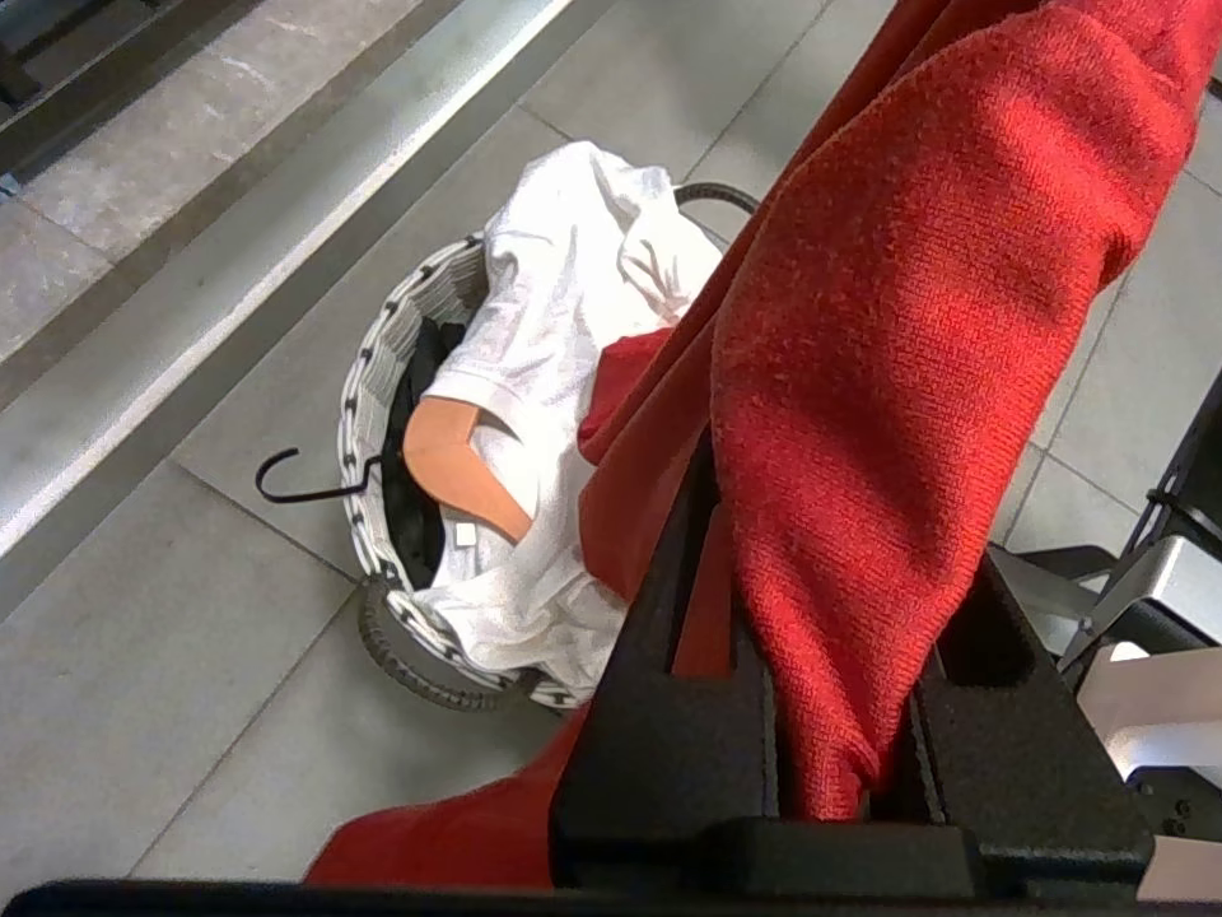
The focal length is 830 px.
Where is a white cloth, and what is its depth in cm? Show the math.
Position in the image: (603, 263)
Opposite edges: (480, 666), (617, 157)
Span in the image = sqrt((617 - 480)^2 + (666 - 157)^2) = 527 px
True span: about 40.6 cm
Distance from the camera = focal length * true span / span in the image = 830 * 40.6 / 527 = 63.9 cm
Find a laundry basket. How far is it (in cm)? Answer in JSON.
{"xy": [410, 641], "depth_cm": 55.0}
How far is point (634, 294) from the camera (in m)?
0.644
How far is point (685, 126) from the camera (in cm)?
115.9
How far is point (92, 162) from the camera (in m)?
0.659
